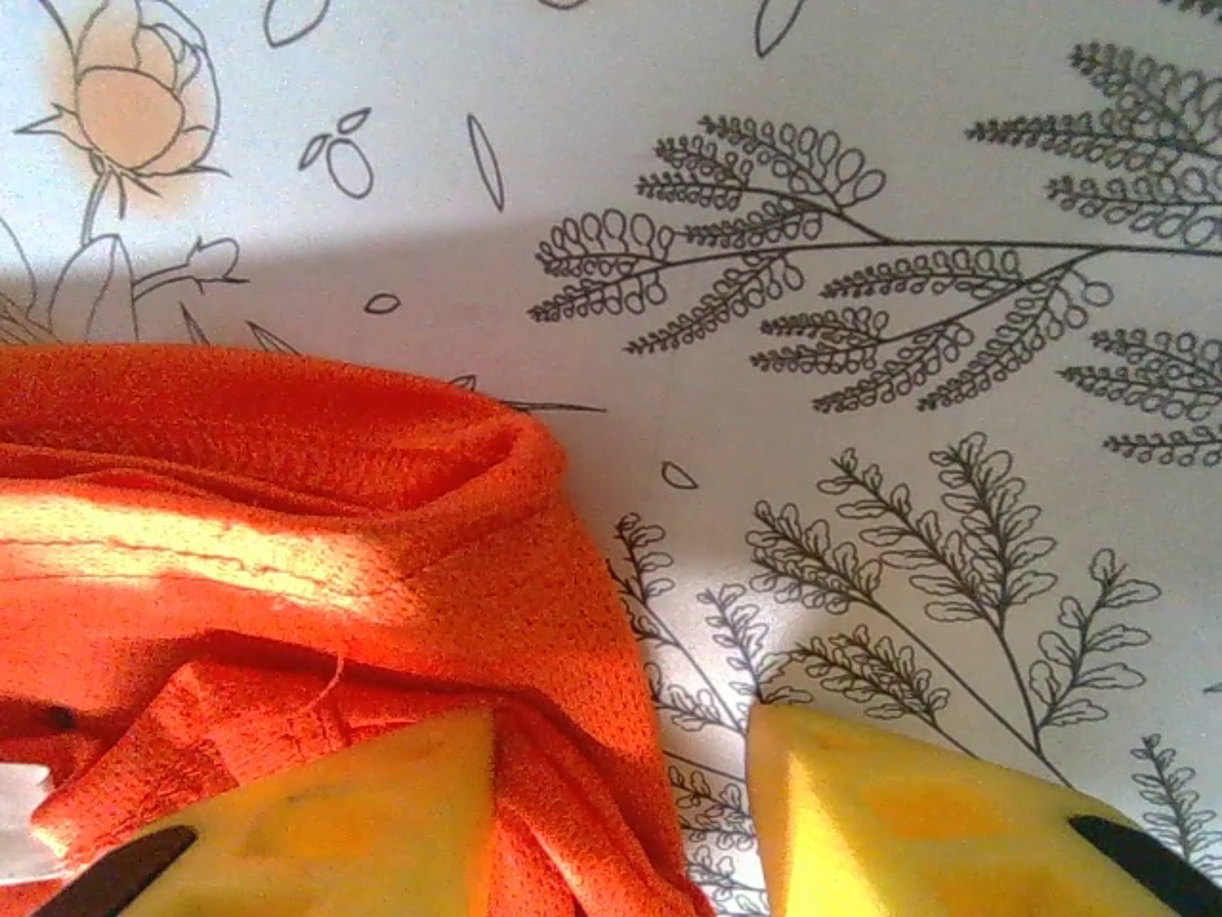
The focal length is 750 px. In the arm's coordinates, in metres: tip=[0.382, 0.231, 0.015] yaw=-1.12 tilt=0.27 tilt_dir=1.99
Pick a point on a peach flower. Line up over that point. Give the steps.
Peach flower: pixel (130, 106)
Where the gripper would land: (626, 742)
Error right in the picture ≈ -0.052 m
Error up in the picture ≈ 0.074 m
Picture right, in the arm's axes = (cos(yaw), sin(yaw)) = (cos(-1.12), sin(-1.12)) = (0.436, -0.900)
Picture up, in the arm's axes = (-sin(yaw), cos(yaw)) = (0.900, 0.436)
Move = error right × picture right + error up × picture up = -0.052 × (0.436, -0.900) + 0.074 × (0.900, 0.436) = (0.044, 0.079) m
Target = tip + move = (0.382, 0.231) + (0.044, 0.079) = (0.426, 0.310) m
Length of the move = √(0.044² + 0.079²) = 0.090 m
Lined up already (within 0.02 m)? 0.090 ≥ 0.02, so no
